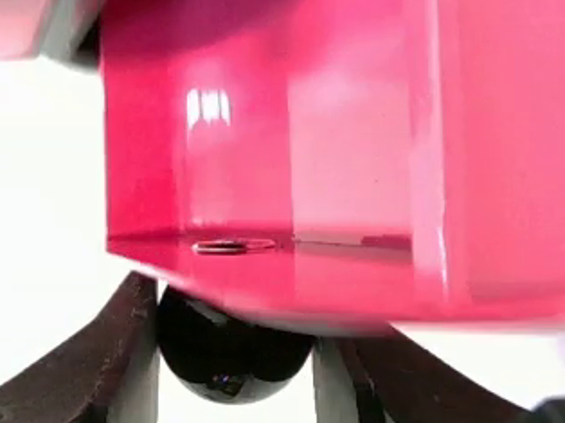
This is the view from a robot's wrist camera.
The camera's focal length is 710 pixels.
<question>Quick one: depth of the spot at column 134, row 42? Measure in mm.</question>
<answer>about 204 millimeters</answer>
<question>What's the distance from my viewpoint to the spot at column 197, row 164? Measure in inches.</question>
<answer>about 8.1 inches</answer>
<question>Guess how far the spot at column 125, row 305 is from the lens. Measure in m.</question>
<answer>about 0.117 meters</answer>
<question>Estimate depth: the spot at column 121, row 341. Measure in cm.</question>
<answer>about 10.0 centimeters</answer>
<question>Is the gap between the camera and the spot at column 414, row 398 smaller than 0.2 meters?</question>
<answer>yes</answer>
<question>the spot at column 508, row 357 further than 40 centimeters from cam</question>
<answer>no</answer>
